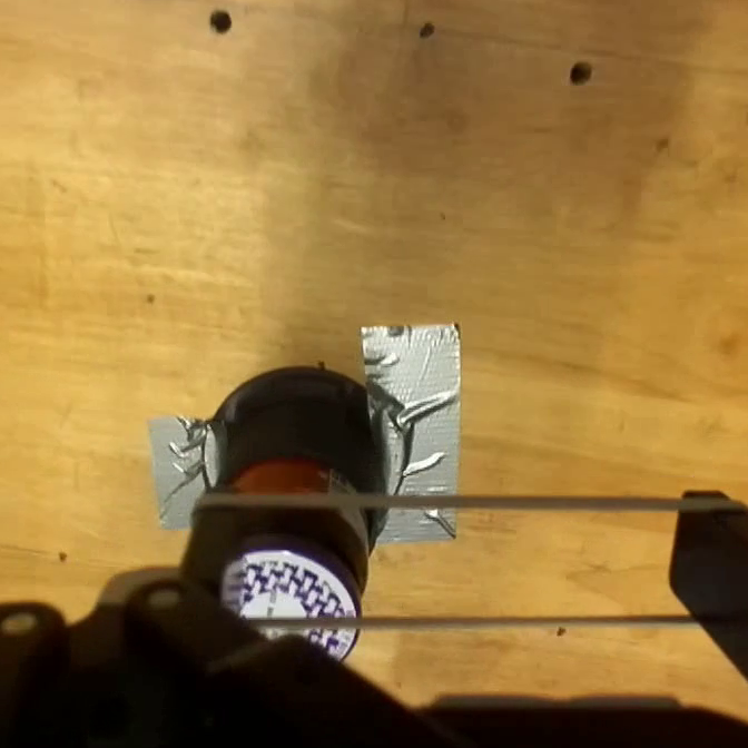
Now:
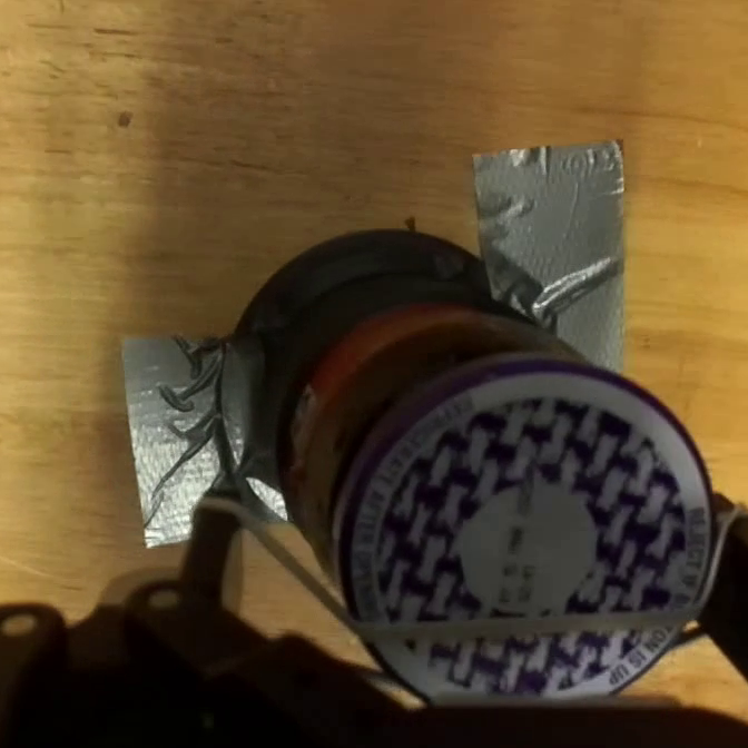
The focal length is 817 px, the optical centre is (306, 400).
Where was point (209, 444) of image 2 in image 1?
[197, 477]
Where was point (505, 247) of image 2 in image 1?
[381, 382]
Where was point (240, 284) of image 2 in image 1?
[218, 391]
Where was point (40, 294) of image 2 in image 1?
[102, 389]
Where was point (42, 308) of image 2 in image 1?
[103, 396]
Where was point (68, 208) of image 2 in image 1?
[118, 344]
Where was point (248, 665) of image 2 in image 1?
on the gripper
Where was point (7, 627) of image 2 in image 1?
on the gripper
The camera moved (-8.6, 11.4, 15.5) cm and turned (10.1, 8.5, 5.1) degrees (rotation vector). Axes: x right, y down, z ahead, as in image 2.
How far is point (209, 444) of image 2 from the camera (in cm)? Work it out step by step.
Match in image 1: (197, 477)
Lens distortion: small
Without the rotation = (197, 477) rotated by (-10.1, -8.5, -5.1) degrees = (79, 647)
Parallax in y = 647 - 444 = 203 px
Pixels from centre = 647 - 400 = 247 px
Depth = (focal length * move down - pixels from centre * move ahead) / parallax = (817 * 11.4 - 247 * 15.5) / 203 = (9313.8 - 3828.5) / 203 = 5485.3 / 203 = 27.0 cm
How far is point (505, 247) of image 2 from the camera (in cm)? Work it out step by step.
Match in image 1: (381, 382)
Lens distortion: small
Without the rotation = (381, 382) rotated by (-10.1, -8.5, -5.1) degrees = (264, 526)
Parallax in y = 526 - 247 = 279 px
Pixels from centre = 526 - 400 = 126 px
Depth = (focal length * move down - pixels from centre * move ahead) / parallax = (817 * 11.4 - 126 * 15.5) / 279 = (9313.8 - 1953) / 279 = 7360.8 / 279 = 26.4 cm
